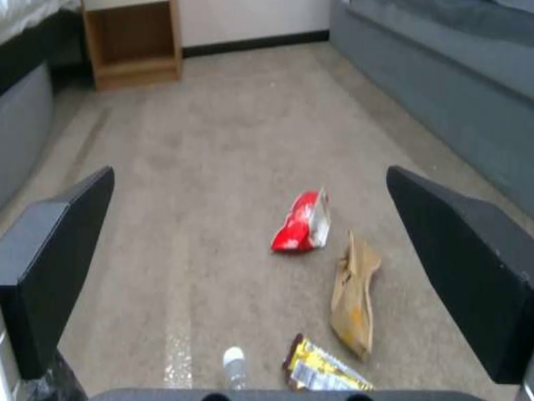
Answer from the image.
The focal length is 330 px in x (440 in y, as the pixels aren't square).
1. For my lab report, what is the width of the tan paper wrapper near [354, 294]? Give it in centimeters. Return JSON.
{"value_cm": 6.5}
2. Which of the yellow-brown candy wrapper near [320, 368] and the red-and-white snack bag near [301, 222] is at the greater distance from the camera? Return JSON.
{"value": "red-and-white snack bag"}
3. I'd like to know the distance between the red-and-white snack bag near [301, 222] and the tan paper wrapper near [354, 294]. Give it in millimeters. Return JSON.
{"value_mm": 174}
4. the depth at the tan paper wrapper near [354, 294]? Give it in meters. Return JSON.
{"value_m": 0.528}
